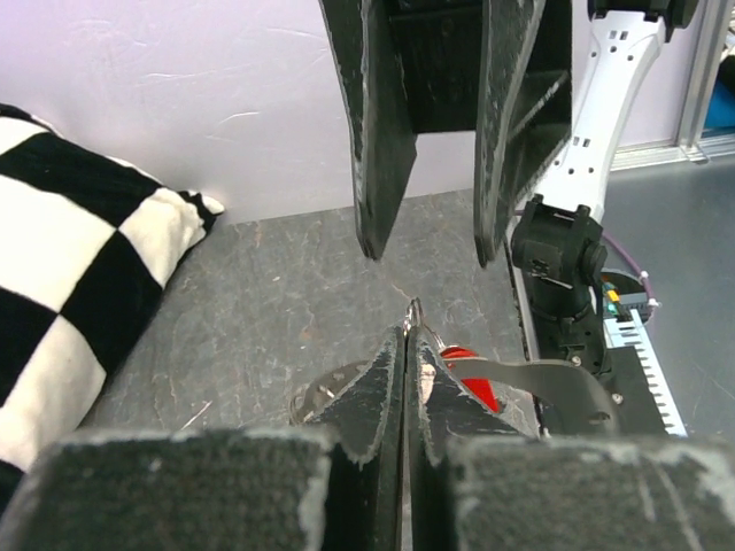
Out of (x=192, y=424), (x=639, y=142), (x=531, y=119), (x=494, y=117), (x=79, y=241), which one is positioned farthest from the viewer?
(x=639, y=142)

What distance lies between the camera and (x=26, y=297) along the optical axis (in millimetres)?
550

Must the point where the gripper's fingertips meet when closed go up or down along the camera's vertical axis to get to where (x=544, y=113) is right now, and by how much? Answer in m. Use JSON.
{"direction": "up", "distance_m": 0.080}

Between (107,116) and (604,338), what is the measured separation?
765mm

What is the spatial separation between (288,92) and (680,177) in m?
0.578

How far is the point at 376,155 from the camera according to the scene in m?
0.161

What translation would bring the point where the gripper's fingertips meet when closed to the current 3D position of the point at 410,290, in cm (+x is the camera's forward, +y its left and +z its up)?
(50.0, -4.6, -0.1)

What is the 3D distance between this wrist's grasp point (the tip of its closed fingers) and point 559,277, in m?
0.360

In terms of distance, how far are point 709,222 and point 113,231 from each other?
2.527 feet

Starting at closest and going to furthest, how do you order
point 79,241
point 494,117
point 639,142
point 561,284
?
1. point 494,117
2. point 561,284
3. point 79,241
4. point 639,142

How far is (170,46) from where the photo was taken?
70.2 centimetres

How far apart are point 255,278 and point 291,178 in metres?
0.192

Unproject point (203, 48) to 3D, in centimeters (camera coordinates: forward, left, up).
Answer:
(69.9, 22.2, 31.1)

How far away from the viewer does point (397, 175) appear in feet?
0.594

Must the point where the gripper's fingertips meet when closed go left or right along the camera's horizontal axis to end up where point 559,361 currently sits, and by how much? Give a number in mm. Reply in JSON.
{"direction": "right", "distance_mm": 182}

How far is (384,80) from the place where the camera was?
0.169 meters

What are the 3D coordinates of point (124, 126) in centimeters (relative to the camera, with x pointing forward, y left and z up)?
(79.4, 37.0, 22.8)

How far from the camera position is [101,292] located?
0.628 m

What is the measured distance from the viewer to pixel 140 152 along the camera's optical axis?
824 mm

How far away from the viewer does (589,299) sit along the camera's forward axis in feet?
1.773

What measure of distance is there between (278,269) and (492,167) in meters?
0.624

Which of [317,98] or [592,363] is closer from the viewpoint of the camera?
[592,363]

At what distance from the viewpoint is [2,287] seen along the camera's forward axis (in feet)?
1.772

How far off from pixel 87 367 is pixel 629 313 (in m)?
0.620

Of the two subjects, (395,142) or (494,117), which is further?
(395,142)

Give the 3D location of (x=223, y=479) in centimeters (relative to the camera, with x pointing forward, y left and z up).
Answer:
(3.3, 0.9, -1.3)
